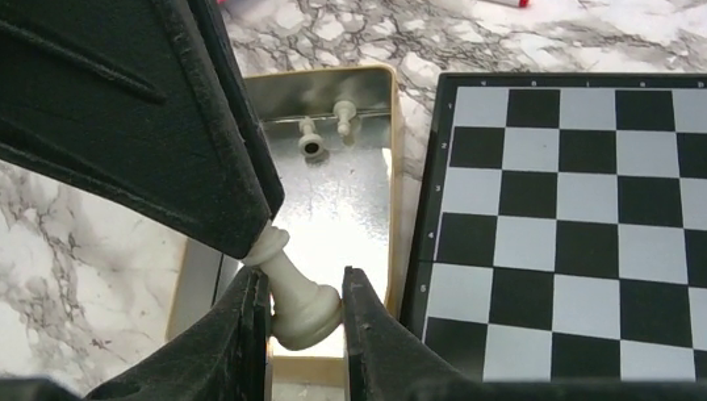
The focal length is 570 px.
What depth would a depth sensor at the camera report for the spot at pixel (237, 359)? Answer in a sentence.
The range from the camera to the spot at pixel (237, 359) is 9.4 centimetres.
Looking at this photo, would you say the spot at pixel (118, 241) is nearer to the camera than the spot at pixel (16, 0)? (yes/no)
no
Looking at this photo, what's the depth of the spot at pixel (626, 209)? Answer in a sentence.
In camera coordinates, the spot at pixel (626, 209) has a depth of 31.6 centimetres.
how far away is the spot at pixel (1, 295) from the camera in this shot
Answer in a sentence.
From the viewpoint of this photo, the spot at pixel (1, 295) is 39.3 centimetres away.
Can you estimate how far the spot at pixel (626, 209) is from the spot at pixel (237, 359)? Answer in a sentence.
Measured in 3D, the distance from the spot at pixel (237, 359) to the spot at pixel (626, 209) is 27.9 centimetres.
